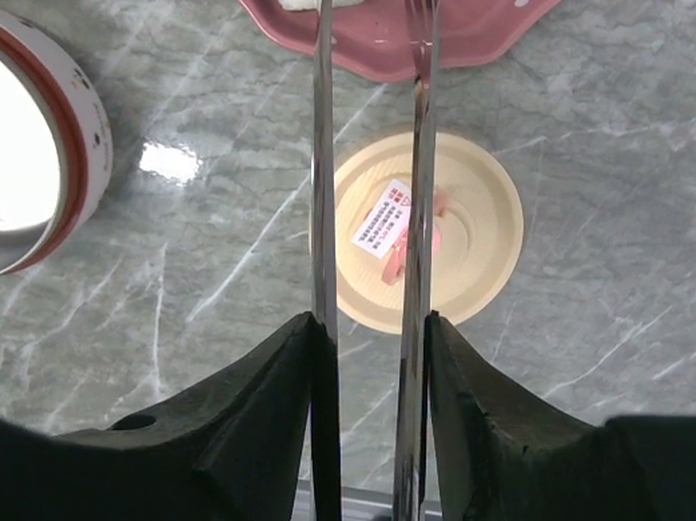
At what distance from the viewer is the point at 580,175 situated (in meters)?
0.29

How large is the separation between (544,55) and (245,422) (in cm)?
25.2

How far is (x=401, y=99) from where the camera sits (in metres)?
0.27

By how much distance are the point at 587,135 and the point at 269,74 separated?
17.3 centimetres

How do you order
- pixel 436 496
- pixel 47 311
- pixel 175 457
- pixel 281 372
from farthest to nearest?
1. pixel 436 496
2. pixel 47 311
3. pixel 281 372
4. pixel 175 457

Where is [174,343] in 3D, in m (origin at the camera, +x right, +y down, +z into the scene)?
(-0.101, 0.049, 0.317)

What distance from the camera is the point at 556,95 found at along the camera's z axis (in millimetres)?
272

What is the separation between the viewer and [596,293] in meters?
0.32

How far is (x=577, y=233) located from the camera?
0.30 m

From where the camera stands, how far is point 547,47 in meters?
0.26

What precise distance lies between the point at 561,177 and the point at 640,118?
0.05 metres

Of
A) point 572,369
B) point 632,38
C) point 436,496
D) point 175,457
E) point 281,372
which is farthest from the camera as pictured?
point 436,496

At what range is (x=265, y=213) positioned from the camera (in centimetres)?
28.8

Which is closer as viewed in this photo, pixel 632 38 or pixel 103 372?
pixel 632 38

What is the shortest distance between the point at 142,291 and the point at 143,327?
0.02 meters

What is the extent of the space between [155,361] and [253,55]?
184mm

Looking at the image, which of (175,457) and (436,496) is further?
(436,496)

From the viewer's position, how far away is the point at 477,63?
24.1cm

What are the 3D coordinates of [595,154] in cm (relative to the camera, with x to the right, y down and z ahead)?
(13.9, -6.0, 28.5)

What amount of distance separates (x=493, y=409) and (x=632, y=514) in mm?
51

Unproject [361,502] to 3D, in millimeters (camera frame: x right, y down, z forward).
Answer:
(10, 174, 377)

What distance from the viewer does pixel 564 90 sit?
10.66 inches

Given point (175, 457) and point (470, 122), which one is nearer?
point (175, 457)
